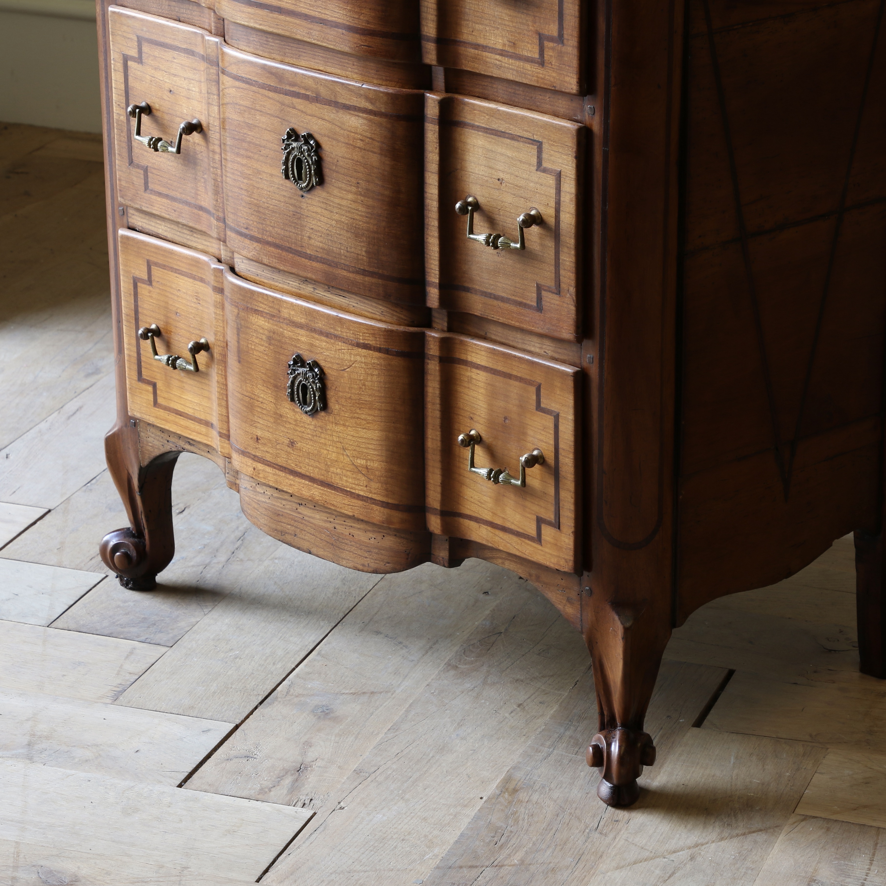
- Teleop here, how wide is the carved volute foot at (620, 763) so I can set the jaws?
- 0.06 meters.
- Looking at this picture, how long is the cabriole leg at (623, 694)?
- 0.18 meters.
